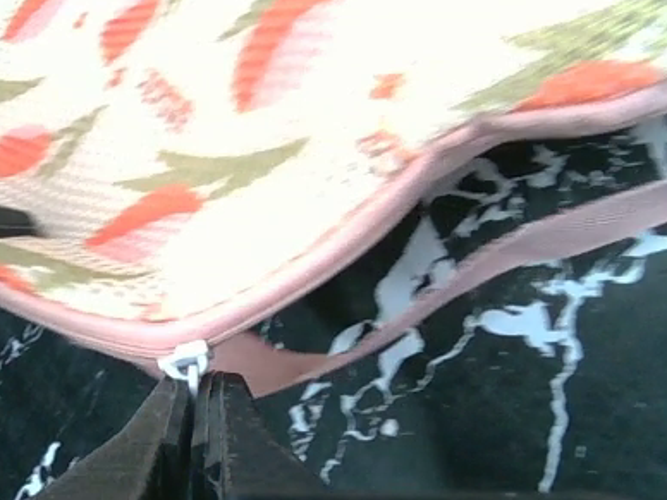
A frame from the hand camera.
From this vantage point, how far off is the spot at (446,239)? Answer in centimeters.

around 19.9 centimeters

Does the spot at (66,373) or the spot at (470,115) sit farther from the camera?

the spot at (66,373)

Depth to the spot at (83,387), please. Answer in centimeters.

around 25.7 centimeters

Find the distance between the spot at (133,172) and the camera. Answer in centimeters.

around 16.0 centimeters

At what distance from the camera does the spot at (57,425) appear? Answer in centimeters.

around 26.2 centimeters

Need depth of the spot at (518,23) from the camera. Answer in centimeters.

around 13.9 centimeters

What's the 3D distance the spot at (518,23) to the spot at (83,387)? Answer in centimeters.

around 19.1 centimeters

